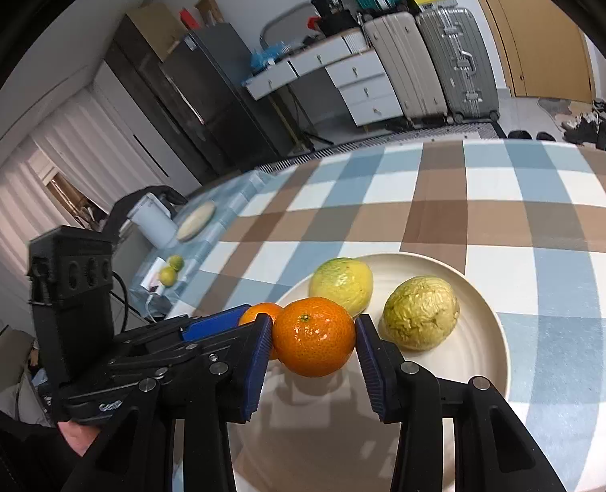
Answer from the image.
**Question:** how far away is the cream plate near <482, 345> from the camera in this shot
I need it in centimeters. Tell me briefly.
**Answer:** The cream plate near <482, 345> sits 11.7 cm from the camera.

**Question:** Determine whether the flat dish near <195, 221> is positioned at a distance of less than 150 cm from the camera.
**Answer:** yes

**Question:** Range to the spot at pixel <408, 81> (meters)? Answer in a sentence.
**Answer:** The spot at pixel <408, 81> lies at roughly 1.155 m from the camera.

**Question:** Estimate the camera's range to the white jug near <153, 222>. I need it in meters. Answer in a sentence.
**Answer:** The distance between the lens and the white jug near <153, 222> is 0.937 m.

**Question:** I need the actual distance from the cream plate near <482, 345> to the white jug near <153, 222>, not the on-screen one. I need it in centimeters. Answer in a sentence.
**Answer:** The actual distance between the cream plate near <482, 345> and the white jug near <153, 222> is close to 113.9 cm.

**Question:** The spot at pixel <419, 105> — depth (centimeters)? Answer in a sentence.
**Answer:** The range from the camera to the spot at pixel <419, 105> is 125.5 cm.

